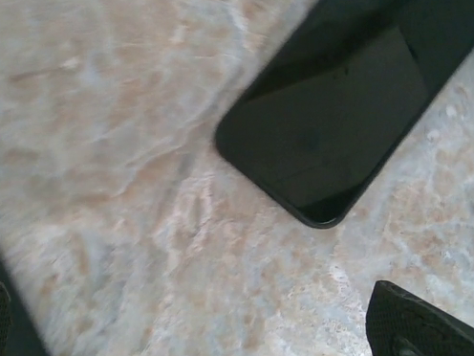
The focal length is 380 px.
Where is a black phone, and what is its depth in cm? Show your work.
Position in the image: (335, 100)
Edges: (300, 25), (416, 120)
Apparent size = sqrt((416 - 300)^2 + (120 - 25)^2) = 150 px
Physical size ≈ 7.2 cm
Depth = focal length * physical size / apparent size = 380 * 7.2 / 150 = 18.2 cm
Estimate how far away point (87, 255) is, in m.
0.18
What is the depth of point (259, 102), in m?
0.17
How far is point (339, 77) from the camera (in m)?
0.18
